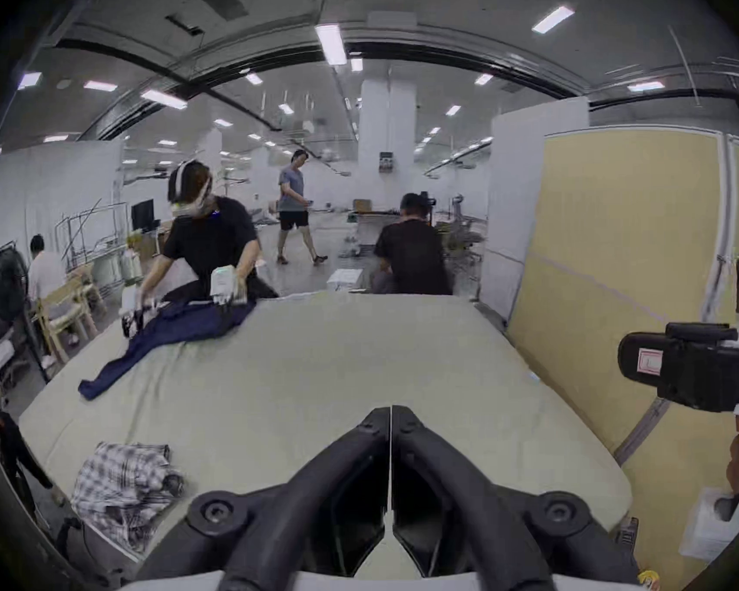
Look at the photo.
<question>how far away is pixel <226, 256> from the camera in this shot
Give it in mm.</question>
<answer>1249 mm</answer>
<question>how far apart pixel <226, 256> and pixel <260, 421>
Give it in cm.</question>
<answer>106.4 cm</answer>
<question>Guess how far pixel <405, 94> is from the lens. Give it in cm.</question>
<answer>354.7 cm</answer>
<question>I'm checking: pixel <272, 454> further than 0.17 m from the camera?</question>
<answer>yes</answer>
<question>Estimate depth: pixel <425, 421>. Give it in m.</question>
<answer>0.512 m</answer>
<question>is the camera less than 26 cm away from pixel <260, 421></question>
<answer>no</answer>
